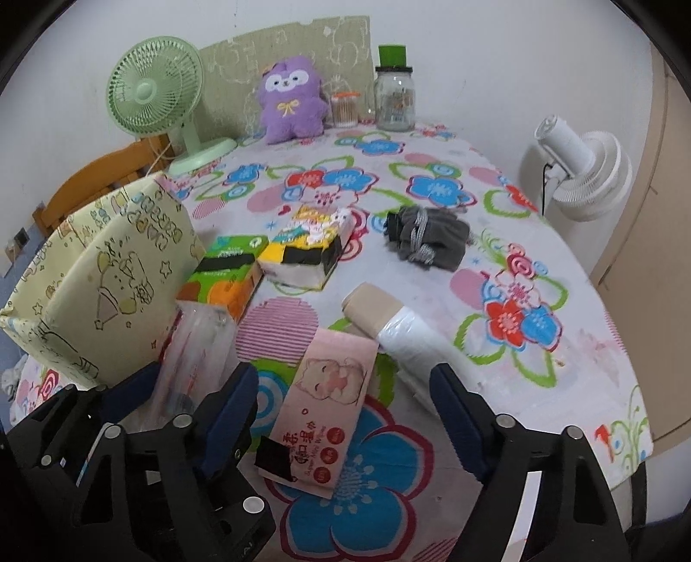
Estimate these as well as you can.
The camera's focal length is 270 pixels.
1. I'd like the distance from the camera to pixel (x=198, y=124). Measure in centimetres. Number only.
52.6
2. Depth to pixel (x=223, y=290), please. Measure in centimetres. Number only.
16.9
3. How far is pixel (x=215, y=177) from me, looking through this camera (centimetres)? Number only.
39.1
